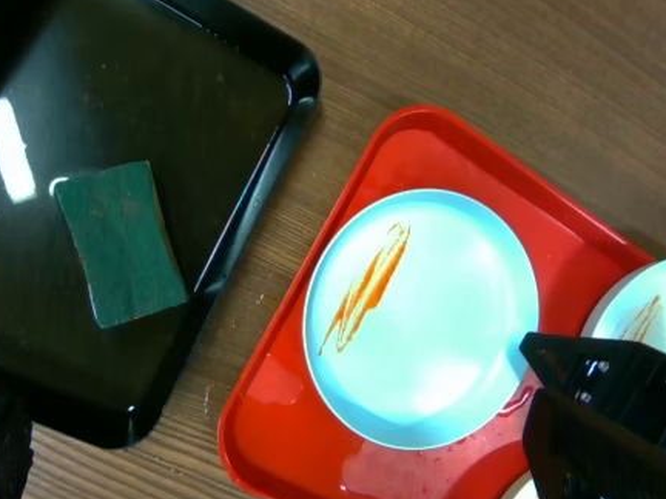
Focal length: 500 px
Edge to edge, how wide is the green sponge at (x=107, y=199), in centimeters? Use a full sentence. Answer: To fit around the green sponge at (x=107, y=199), the fingers should spread 5.1 centimeters.
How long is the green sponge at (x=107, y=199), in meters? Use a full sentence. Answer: At full length, the green sponge at (x=107, y=199) measures close to 0.088 meters.
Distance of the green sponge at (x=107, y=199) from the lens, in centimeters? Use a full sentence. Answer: In camera coordinates, the green sponge at (x=107, y=199) has a depth of 29.1 centimeters.
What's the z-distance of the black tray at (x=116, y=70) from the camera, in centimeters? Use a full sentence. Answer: From the lens, the black tray at (x=116, y=70) is about 32.0 centimeters away.
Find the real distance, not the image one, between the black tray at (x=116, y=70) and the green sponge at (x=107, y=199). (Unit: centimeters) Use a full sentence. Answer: The black tray at (x=116, y=70) and the green sponge at (x=107, y=199) sit about 9.0 centimeters from each other.
